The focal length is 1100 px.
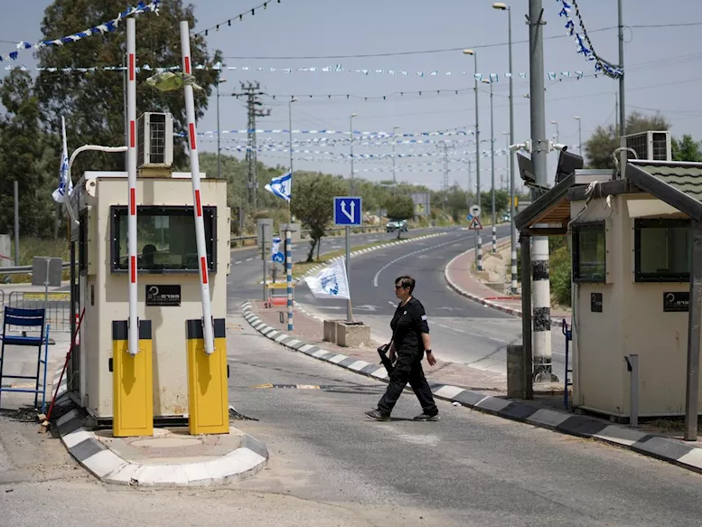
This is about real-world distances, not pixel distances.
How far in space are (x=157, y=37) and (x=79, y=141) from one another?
6.30 m

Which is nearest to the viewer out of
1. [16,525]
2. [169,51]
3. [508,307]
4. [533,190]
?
[16,525]

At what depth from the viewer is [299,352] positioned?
78.1 ft

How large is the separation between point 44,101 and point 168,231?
4872 cm

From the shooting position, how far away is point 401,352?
1284 centimetres

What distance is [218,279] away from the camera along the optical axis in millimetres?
11003

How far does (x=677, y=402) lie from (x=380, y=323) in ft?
73.4

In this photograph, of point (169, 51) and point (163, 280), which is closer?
point (163, 280)

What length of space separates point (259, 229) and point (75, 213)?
26347 mm

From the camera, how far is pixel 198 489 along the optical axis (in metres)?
8.50

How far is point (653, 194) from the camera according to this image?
10.6 metres

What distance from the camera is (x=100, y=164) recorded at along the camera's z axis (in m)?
56.3

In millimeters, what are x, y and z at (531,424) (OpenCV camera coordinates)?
(2055, 1829, 12467)

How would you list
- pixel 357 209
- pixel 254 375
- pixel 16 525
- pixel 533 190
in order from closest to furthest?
pixel 16 525
pixel 533 190
pixel 254 375
pixel 357 209

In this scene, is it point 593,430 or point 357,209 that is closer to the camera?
point 593,430

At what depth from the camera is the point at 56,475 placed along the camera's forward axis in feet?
30.0

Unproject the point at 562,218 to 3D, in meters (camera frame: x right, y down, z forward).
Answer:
(2.60, -0.56, 13.52)

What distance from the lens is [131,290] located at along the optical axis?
33.1 ft

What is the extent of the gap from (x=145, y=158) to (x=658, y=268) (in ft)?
17.2

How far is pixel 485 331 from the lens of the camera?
3016 centimetres

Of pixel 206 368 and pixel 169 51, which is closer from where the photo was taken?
pixel 206 368

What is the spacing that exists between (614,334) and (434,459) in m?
2.57

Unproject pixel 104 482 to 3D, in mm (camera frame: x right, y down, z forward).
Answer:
(-1958, 1738, 8794)
